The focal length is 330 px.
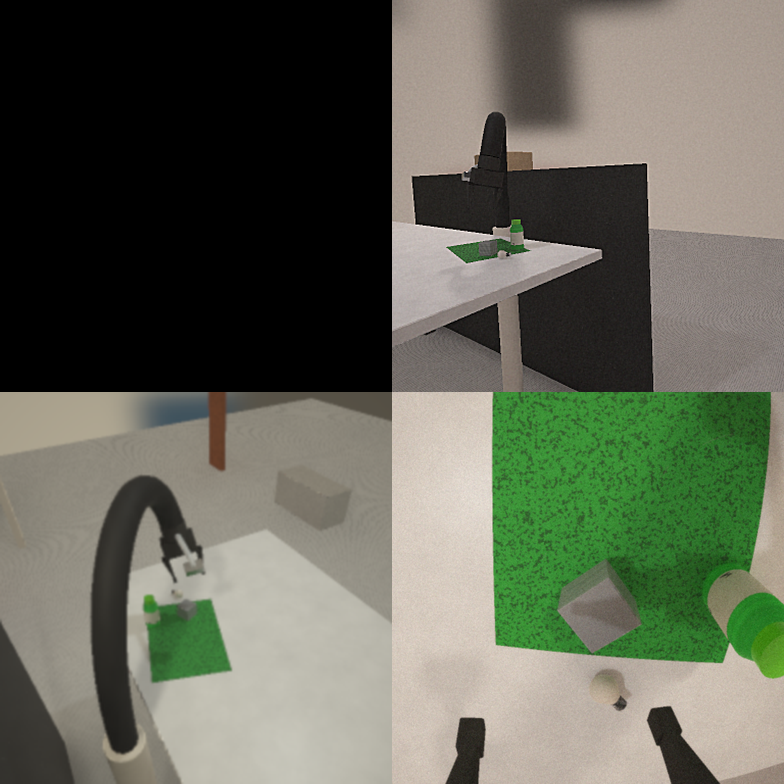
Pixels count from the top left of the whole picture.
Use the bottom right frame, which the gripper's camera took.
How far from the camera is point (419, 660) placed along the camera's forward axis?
28.7cm

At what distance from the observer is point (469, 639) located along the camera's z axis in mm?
275

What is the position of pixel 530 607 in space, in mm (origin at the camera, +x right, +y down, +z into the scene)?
(-46, 15, 262)

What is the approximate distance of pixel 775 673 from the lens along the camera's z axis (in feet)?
0.558

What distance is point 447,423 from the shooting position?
206mm

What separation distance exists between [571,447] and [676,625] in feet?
0.523

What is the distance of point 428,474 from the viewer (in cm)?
22.0

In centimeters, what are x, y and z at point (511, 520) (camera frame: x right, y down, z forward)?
(-5.5, -4.9, 23.5)

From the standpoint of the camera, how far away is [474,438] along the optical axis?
21.1 cm

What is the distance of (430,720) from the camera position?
12.56 inches

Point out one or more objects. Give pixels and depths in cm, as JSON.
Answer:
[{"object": "bulb", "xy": [607, 691], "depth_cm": 26.5}, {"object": "cube", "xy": [599, 607], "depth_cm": 21.6}, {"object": "bottle", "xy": [752, 620], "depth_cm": 18.1}]

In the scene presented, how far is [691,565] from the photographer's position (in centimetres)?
24.8
